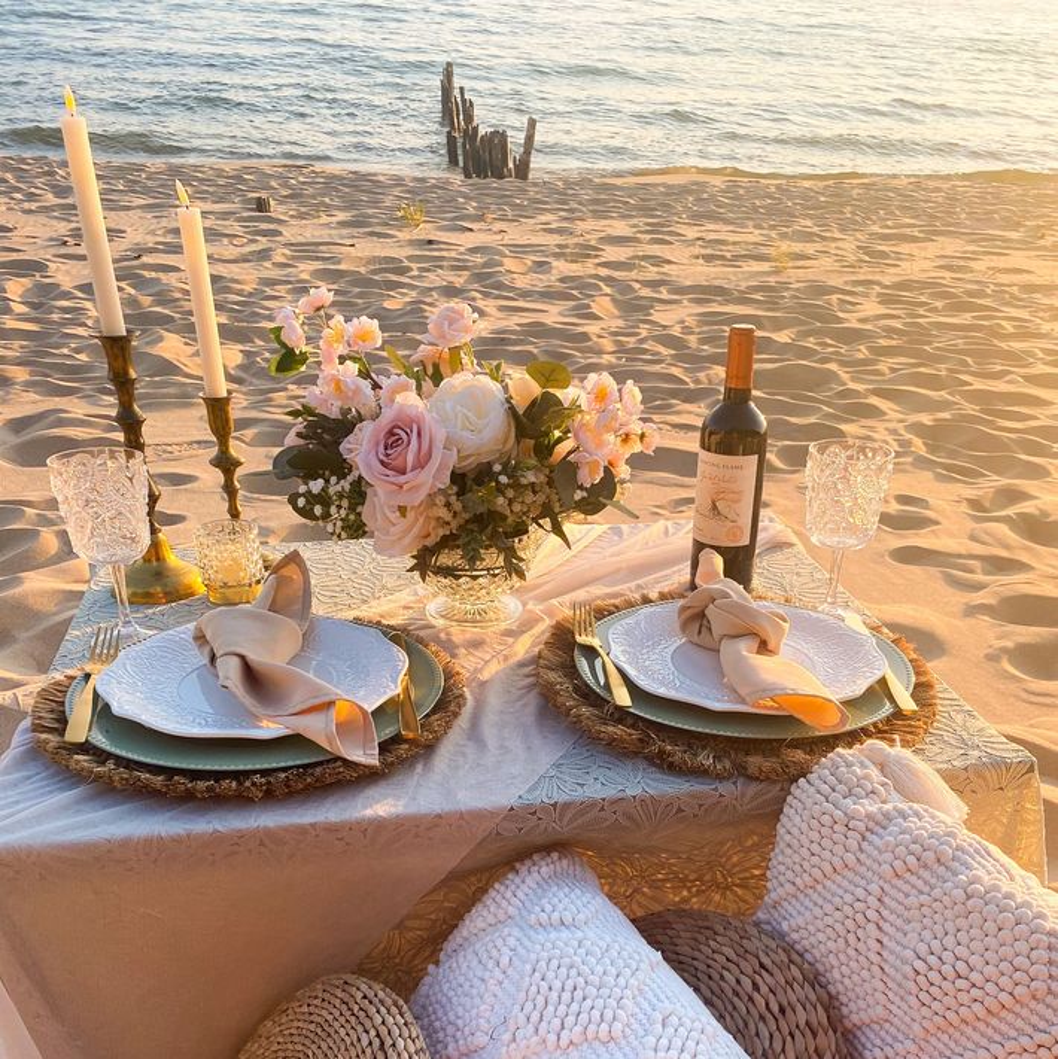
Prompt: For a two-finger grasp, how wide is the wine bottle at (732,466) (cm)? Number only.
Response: 6.6

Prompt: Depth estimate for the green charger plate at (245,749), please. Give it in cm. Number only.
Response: 145.4

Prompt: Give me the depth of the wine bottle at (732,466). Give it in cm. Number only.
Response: 166.4

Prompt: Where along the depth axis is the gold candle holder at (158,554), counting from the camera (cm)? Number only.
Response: 186.0

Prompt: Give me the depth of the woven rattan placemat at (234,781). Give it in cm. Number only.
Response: 142.4

